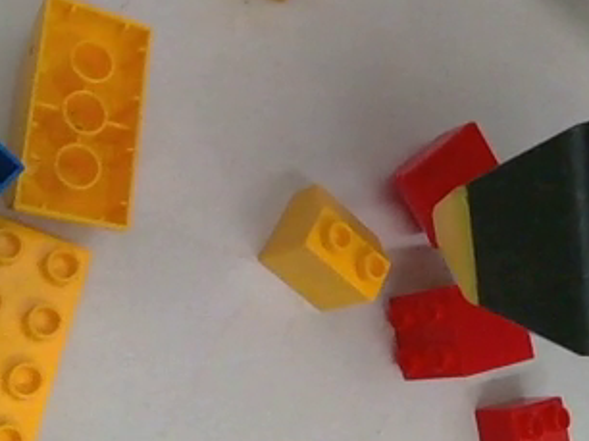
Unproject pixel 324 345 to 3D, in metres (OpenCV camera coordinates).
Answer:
(0.010, 0.044, 0.265)

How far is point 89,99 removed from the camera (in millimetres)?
214

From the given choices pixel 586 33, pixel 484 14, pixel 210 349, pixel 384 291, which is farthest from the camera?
pixel 586 33

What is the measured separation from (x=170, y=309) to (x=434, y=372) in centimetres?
9.6

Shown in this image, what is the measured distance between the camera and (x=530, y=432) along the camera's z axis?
11.05 inches

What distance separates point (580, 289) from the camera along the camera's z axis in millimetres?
191

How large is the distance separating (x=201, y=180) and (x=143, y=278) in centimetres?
4.0

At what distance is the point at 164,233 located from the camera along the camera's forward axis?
0.786ft

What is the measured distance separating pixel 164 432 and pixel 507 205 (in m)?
0.119

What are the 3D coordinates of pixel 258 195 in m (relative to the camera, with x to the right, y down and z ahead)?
(-0.012, -0.009, 0.263)

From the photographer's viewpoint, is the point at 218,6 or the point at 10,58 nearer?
the point at 10,58

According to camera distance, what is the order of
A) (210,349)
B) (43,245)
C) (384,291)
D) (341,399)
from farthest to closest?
(384,291)
(341,399)
(210,349)
(43,245)

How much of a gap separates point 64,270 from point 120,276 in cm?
2.2

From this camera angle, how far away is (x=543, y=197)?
0.637ft

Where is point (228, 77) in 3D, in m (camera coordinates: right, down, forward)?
(-0.023, -0.050, 0.267)

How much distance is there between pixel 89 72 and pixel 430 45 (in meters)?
0.166

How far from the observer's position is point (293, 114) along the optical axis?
0.279 meters

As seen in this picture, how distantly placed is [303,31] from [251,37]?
2.5 cm

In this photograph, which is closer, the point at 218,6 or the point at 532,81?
the point at 218,6

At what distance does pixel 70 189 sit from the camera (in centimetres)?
20.5

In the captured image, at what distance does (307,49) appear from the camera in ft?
0.951

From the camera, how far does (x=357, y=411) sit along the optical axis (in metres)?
0.266

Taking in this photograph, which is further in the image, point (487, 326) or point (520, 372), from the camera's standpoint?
point (520, 372)
